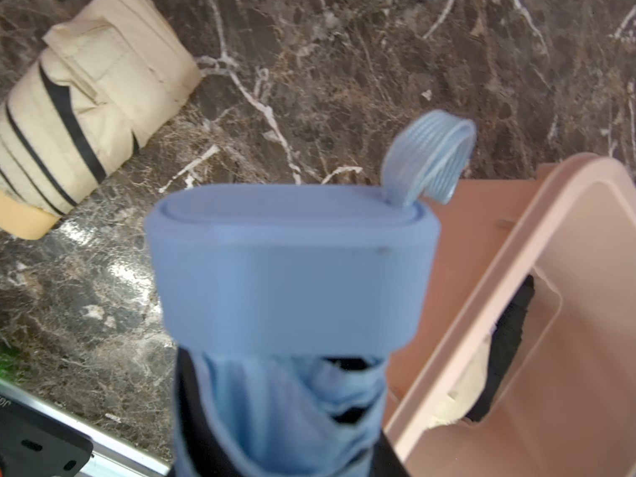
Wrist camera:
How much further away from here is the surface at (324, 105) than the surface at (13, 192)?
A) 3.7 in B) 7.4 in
A) 3.7 in
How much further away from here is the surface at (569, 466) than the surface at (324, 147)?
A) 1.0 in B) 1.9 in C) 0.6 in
B) 1.9 in
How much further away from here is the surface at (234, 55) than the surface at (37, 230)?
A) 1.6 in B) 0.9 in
A) 1.6 in
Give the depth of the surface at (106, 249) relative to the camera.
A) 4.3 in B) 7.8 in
B) 7.8 in
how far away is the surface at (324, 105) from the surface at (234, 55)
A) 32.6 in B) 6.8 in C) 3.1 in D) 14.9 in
C) 3.1 in
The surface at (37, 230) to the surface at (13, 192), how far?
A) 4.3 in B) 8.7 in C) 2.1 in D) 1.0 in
D) 1.0 in
